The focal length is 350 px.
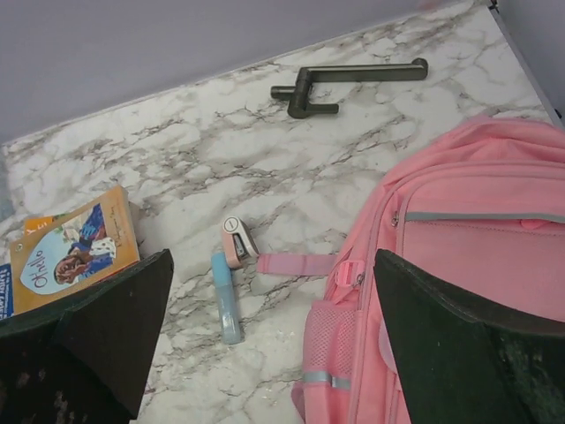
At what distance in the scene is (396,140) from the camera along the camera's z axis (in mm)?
487

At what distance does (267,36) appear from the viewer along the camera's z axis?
58.0 cm

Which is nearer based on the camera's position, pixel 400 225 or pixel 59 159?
pixel 400 225

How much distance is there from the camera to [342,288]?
0.383 m

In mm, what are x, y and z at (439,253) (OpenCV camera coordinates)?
(152, 38, 340)

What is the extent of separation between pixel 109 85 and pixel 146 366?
2.106ft

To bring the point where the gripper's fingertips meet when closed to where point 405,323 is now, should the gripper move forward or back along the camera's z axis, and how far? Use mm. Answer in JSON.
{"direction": "back", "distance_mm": 40}

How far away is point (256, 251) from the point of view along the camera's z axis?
1.507 feet

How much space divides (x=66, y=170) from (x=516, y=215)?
700 millimetres

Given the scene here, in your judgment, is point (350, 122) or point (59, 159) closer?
point (350, 122)

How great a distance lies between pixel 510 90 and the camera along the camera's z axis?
0.472m

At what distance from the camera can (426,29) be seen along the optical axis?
21.56 inches

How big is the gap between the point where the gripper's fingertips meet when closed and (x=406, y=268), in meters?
0.057

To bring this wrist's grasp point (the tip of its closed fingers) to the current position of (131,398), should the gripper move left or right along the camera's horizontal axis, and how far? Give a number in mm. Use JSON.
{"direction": "left", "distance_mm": 43}

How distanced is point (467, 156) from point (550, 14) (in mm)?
257

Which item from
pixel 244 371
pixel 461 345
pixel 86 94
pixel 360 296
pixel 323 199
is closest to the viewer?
pixel 461 345

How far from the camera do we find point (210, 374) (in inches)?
16.94

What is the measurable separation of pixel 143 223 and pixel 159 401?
0.255 meters

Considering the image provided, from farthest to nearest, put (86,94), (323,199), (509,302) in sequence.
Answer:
1. (86,94)
2. (323,199)
3. (509,302)

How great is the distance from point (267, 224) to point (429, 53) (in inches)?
14.31

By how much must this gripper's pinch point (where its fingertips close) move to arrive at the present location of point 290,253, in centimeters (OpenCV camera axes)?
(1.2, 3.2, 30.8)

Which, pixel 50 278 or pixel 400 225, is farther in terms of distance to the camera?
pixel 50 278

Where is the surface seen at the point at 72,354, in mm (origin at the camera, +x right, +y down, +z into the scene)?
(-50, 33, 81)

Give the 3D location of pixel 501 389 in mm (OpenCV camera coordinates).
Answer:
(39, 31, 61)

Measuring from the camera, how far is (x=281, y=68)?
594 millimetres

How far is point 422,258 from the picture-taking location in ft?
1.118

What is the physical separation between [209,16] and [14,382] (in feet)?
1.913
